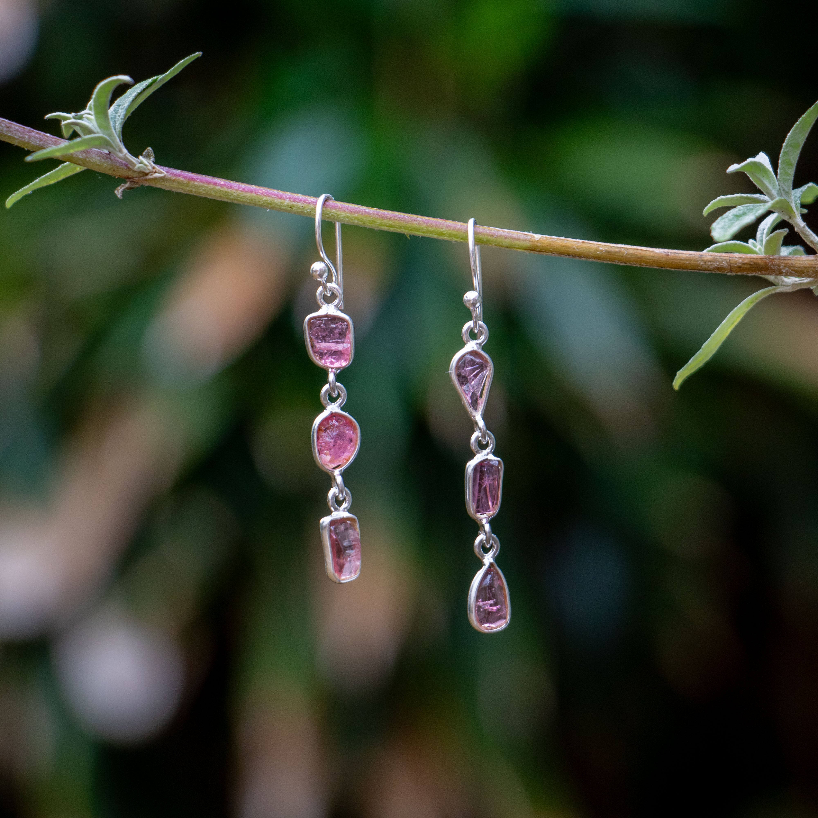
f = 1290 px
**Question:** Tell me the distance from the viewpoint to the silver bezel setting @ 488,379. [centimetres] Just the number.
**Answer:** 16.2

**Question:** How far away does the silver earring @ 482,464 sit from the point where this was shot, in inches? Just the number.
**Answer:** 6.3

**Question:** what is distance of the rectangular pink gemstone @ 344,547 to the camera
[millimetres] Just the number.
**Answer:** 160

